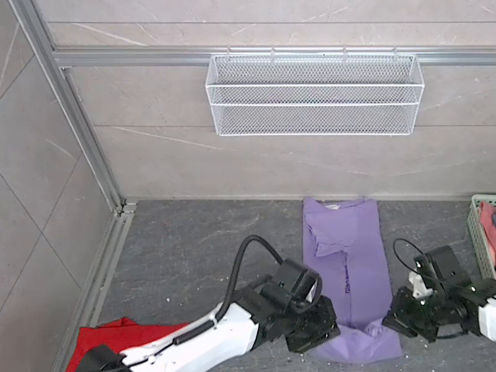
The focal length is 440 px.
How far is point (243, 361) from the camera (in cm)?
93.2
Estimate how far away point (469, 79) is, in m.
0.99
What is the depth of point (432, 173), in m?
1.21
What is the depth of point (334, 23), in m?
0.89
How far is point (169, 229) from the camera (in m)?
1.17
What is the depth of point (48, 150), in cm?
96.3
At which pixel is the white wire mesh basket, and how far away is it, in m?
(339, 104), 0.950 m
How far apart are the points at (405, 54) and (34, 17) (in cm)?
73.6
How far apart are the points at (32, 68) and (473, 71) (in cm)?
93.4
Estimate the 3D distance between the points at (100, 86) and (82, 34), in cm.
11.9
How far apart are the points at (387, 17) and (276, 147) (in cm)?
41.0
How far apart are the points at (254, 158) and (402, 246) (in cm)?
44.8
